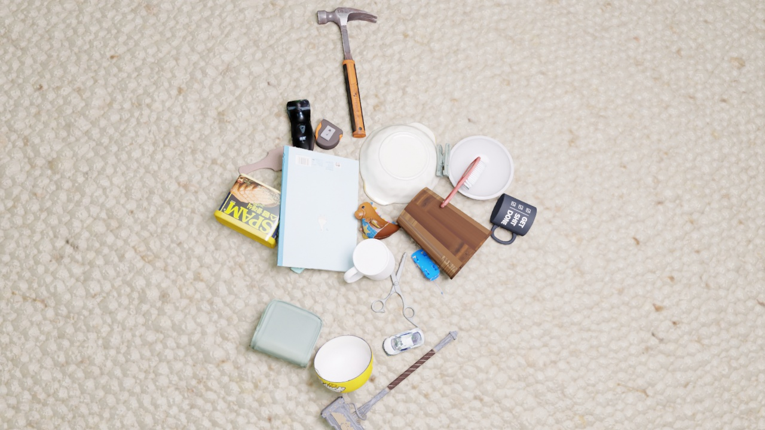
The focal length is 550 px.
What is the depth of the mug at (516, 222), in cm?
120.8
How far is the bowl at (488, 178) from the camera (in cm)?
123.2
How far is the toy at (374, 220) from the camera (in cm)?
119.1
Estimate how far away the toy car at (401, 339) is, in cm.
114.3
